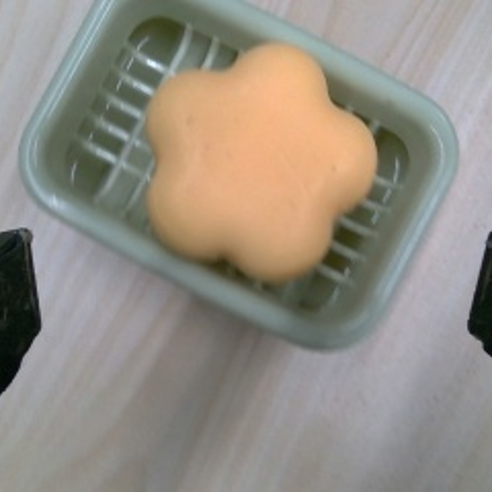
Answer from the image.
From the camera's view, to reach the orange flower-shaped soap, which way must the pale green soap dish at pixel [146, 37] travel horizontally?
right
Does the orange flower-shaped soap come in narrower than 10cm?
Yes
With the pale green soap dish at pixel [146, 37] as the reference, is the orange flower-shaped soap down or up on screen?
down
